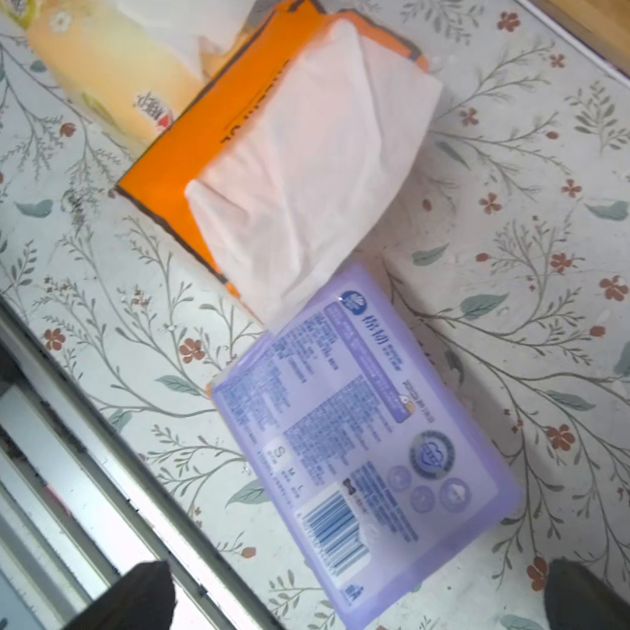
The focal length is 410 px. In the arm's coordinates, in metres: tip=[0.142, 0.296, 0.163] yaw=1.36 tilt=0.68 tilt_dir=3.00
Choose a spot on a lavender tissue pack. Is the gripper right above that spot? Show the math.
Lavender tissue pack: at (385, 476)
Spot straight below the gripper: (372, 523)
Offset right in the image: about 0.006 m
Offset up in the image: about 0.020 m
Image right, in the arm's axes = (cos(yaw), sin(yaw)) = (cos(1.36), sin(1.36)) = (0.209, 0.978)
Image up, in the arm's axes = (-sin(yaw), cos(yaw)) = (-0.978, 0.209)
Move = offset right * image right + offset up * image up = 0.006 * (0.209, 0.978) + 0.020 * (-0.978, 0.209) = (-0.018, 0.010) m
New position = tip + move = (0.142, 0.296) + (-0.018, 0.010) = (0.124, 0.306) m
Length of the move = sqrt((-0.018)^2 + 0.010^2) = 0.021 m
Lined up (within 0.02 m)? 0.021 >= 0.02, so no
